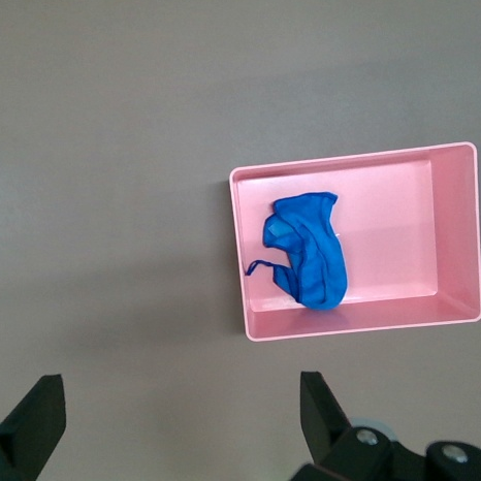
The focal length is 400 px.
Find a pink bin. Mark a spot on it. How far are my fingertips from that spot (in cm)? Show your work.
Where the fingertips would meet: at (182, 380), depth ≈ 16.4 cm
Pink bin: at (407, 210), depth ≈ 62.3 cm
Forward = object depth − fingertip depth = 62.3 − 16.4 = 45.9 cm
Right of the fingertips ≈ 32.1 cm
Down from the fingertips ≈ -9.9 cm
Straight-line distance = √(forward² + right² + down²) = √(45.9² + 32.1² + (-9.9)²) = 56.9 cm
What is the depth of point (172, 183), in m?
0.638
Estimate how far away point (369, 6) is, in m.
0.590
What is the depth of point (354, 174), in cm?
62.2
